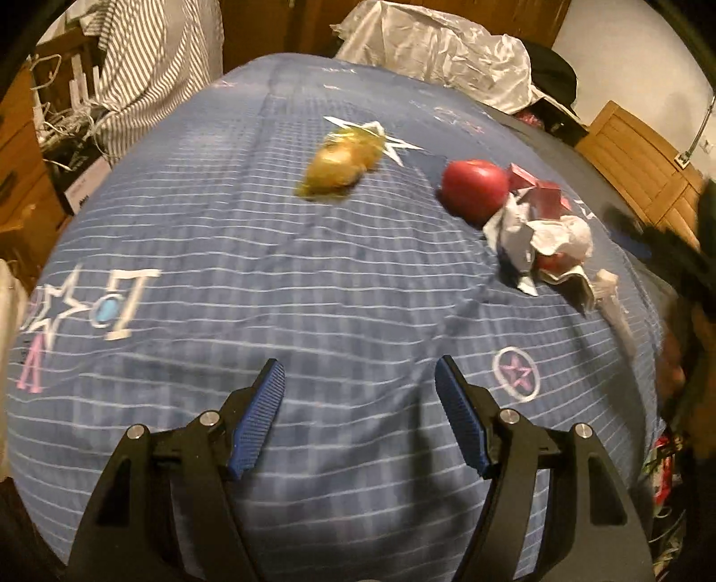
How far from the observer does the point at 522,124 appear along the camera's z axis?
1.02 metres

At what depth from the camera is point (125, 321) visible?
0.407 ft

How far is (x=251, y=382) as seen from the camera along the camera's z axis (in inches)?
4.99

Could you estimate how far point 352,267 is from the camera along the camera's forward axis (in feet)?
0.63

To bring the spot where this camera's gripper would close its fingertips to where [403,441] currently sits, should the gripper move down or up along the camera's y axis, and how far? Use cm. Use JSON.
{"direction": "down", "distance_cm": 4.0}

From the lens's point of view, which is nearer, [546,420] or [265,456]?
[265,456]

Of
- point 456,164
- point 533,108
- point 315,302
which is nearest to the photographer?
point 315,302

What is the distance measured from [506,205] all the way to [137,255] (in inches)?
12.65

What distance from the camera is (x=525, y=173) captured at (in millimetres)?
376

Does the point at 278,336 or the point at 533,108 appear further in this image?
the point at 533,108

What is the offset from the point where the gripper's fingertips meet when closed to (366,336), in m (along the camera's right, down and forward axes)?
(0.004, -0.011, 0.029)

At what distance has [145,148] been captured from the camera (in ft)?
0.78

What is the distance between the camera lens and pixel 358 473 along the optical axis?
0.11m

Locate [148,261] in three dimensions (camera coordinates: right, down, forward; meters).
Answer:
(-0.152, -0.025, 0.153)

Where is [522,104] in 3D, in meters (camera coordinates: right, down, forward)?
(0.949, -1.120, 1.096)

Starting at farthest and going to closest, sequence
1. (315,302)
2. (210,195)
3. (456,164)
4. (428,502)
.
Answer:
(456,164), (210,195), (315,302), (428,502)

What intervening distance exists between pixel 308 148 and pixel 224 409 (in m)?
0.30

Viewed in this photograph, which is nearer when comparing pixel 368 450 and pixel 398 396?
pixel 368 450

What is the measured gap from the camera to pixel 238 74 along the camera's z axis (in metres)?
0.50

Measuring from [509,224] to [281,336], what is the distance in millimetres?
208

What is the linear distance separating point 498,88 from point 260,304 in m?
1.80

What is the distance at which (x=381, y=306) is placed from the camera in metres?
0.18

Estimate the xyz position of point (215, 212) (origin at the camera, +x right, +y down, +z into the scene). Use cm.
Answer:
(-11.8, -6.8, 19.5)

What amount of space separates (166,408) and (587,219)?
76.4 centimetres

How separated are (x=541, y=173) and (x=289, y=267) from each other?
26.64 inches

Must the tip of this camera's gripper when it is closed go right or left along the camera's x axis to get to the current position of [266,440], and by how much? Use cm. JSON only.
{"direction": "left", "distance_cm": 4.4}

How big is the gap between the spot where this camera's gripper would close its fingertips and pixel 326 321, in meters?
0.04
